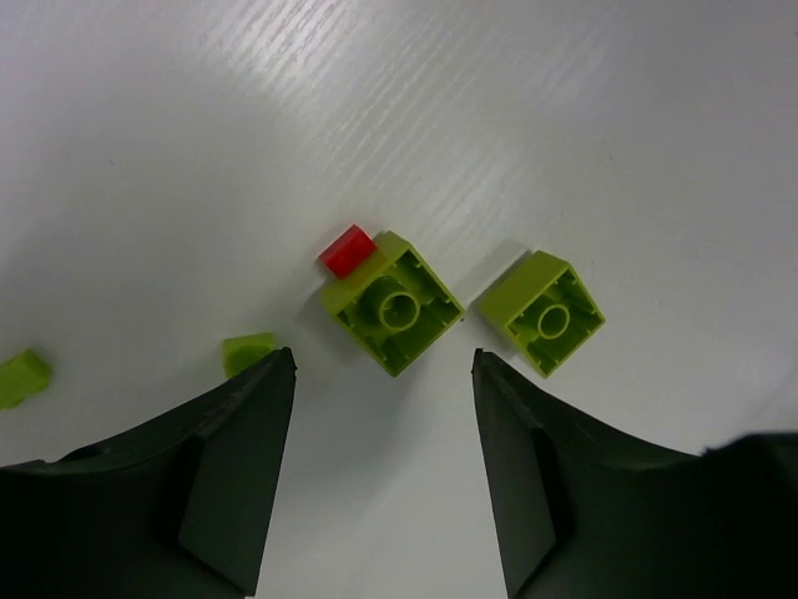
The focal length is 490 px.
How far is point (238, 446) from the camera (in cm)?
10.2
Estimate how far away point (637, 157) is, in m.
0.18
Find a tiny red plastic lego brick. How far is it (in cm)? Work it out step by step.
Pixel: (347, 252)
Edge pixels: (329, 269), (366, 235)
Apparent size = sqrt((366 - 329)**2 + (269 - 235)**2) = 50 px
Physical size ~ 1.6 cm
Distance from the camera = focal length * physical size / apparent size = 490 * 1.6 / 50 = 15.7 cm
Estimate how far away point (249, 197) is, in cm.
14.5
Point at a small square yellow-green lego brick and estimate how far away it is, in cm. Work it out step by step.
Pixel: (26, 374)
Edge pixels: (8, 359), (29, 395)
Apparent size = sqrt((29 - 8)**2 + (395 - 359)**2) = 42 px
Physical size ~ 1.1 cm
Distance from the camera = focal length * physical size / apparent size = 490 * 1.1 / 42 = 12.8 cm
